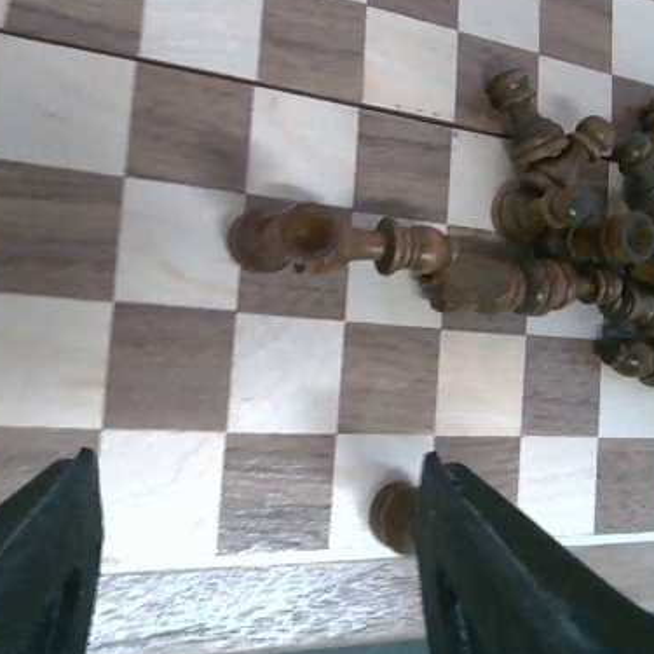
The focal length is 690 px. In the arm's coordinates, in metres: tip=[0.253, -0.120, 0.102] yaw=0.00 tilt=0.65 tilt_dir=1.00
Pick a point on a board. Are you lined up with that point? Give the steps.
Board: at (225, 28)
Spot straight below the gripper: (148, 425)
Gap right in the picture ≈ 0.017 m
Gap up in the picture ≈ 0.099 m
Picture right, in the arm's axes = (cos(yaw), sin(yaw)) = (cos(0.00), sin(0.00)) = (1.000, 0.000)
Picture up, in the arm's axes = (-sin(yaw), cos(yaw)) = (0.000, 1.000)
Move = gap right · picture right + gap up · picture up = 0.017 · (1.000, 0.000) + 0.099 · (0.000, 1.000) = (0.017, 0.099) m
Goal = tip + move = (0.253, -0.120) + (0.017, 0.099) = (0.270, -0.021) m
Length of the move = √(0.017² + 0.099²) = 0.100 m
Lined up (within 0.02 m)? 0.100 ≥ 0.02, so no
